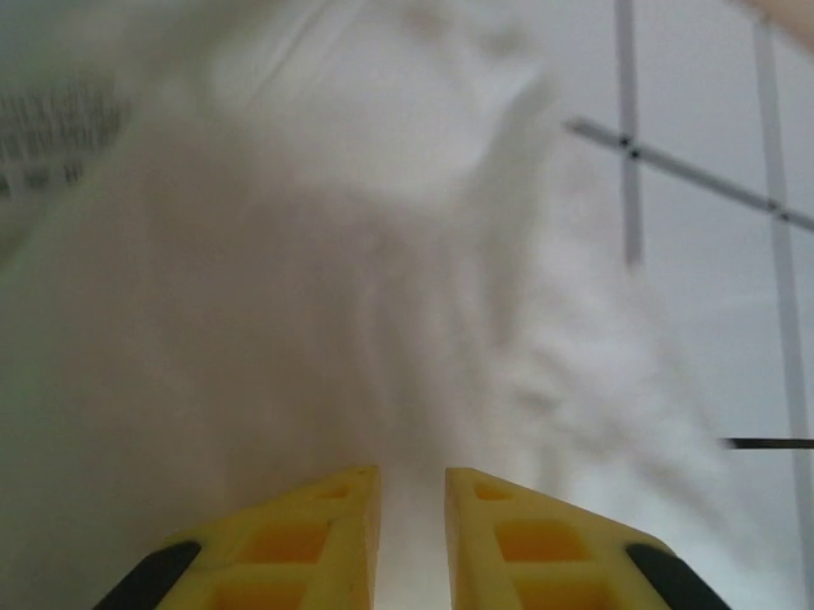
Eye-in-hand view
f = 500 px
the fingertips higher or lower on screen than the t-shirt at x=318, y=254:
lower
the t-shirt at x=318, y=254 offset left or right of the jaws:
0.021 metres to the left
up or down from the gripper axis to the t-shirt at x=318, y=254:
up
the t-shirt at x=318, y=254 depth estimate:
0.114 metres
